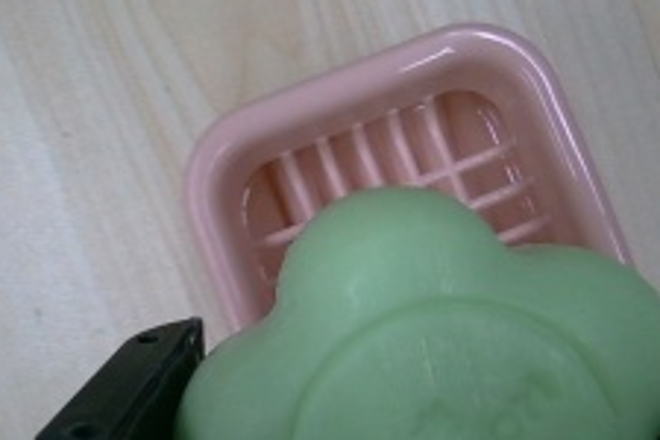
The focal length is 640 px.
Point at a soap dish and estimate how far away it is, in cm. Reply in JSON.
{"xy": [438, 115], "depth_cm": 14.4}
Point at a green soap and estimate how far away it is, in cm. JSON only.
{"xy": [420, 423], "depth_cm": 6.7}
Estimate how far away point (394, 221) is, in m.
0.071
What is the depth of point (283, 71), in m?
0.165
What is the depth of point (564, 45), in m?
0.166
